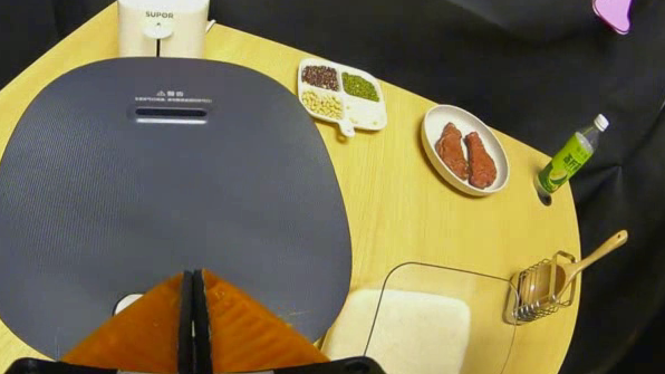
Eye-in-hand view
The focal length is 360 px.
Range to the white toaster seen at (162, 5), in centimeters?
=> Roughly 30.3 cm from the viewpoint.
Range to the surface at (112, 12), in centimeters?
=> Roughly 46.2 cm from the viewpoint.
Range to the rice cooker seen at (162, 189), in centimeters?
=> Roughly 17.4 cm from the viewpoint.
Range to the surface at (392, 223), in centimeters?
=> Roughly 45.4 cm from the viewpoint.
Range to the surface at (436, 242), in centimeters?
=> Roughly 46.7 cm from the viewpoint.
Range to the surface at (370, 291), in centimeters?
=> Roughly 38.2 cm from the viewpoint.
